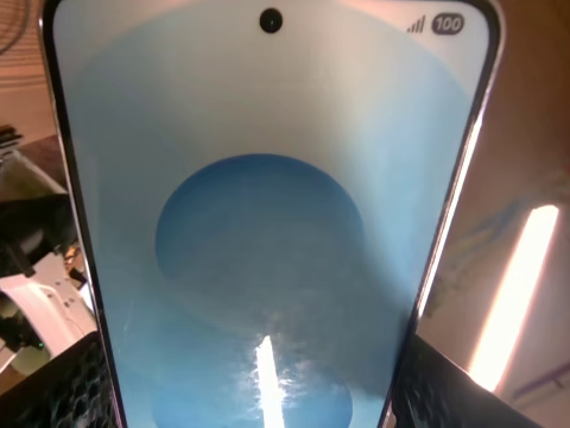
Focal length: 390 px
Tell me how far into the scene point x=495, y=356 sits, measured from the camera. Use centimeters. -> 180.2 cm
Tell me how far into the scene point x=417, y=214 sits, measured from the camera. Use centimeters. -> 7.4 cm
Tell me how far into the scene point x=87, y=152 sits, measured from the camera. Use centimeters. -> 6.6 cm
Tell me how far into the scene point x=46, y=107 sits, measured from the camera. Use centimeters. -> 56.4 cm
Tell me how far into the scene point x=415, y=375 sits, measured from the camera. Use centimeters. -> 8.1 cm
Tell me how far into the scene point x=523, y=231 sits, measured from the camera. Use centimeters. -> 216.4 cm
